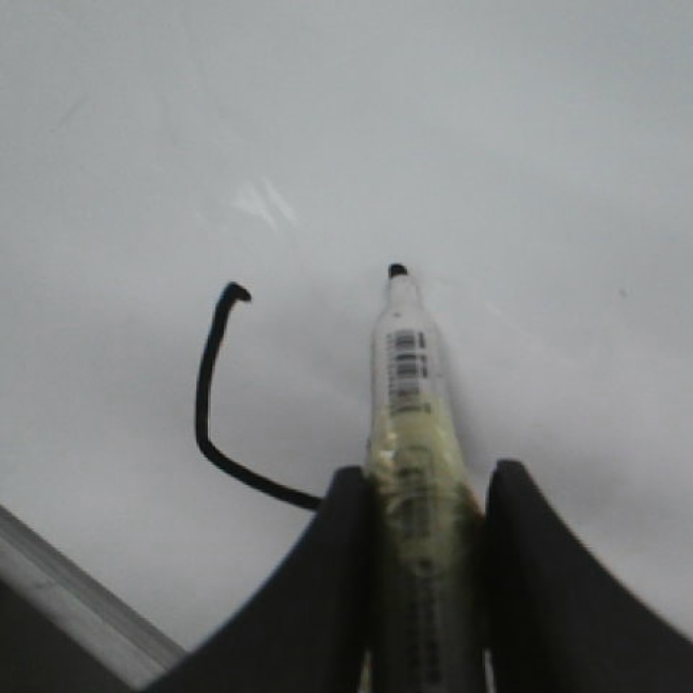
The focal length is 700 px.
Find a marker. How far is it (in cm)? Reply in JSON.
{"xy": [425, 612], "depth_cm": 9.1}
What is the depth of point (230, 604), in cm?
19.0
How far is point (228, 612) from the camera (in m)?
0.191
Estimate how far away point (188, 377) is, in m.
0.183
